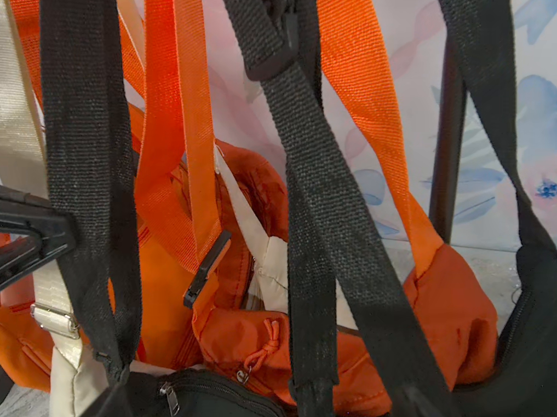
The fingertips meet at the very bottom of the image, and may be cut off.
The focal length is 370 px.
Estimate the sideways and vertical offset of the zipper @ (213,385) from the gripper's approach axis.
4.7 centimeters left, 19.4 centimeters down
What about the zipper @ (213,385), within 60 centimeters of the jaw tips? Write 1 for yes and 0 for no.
1
